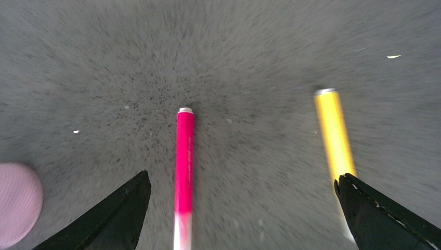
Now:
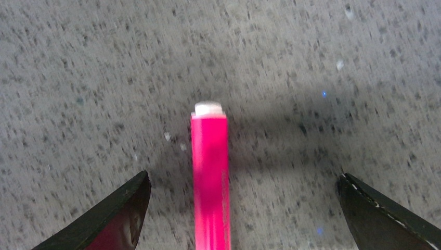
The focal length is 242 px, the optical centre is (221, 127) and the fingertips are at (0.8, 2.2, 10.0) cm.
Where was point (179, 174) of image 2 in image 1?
[171, 141]
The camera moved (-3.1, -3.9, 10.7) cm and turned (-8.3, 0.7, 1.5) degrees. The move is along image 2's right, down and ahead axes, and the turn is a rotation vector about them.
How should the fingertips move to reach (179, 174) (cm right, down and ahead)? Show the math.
Same point in image 1: (171, 141)
Lens distortion: small
With the camera's turn undone = (171, 141) rotated by (8.3, -0.7, -1.5) degrees = (168, 107)
Disparity in y = 107 - 174 = -67 px
Pixels from centre = 107 - 127 = -20 px
Depth = (focal length * move down - pixels from centre * move ahead) / disparity = (242 * (-3.9) - (-20) * 10.7) / (-67) = (-943.8 - (-214)) / (-67) = -729.8 / (-67) = 10.9 cm
Right of the camera = (x - centre x) * depth / focal length = (179 - 221) * 10.9 / 242 = -1.9 cm
Down from the camera = (y - centre y) * depth / focal length = (174 - 127) * 10.9 / 242 = 2.1 cm
Offset = (right, down, depth) - fingertips = (-1.9, 2.1, 10.9) - (0.8, 2.2, 10.0) = (-2.7, -0.1, 0.9) cm
Is that point where the fingertips would close? maybe
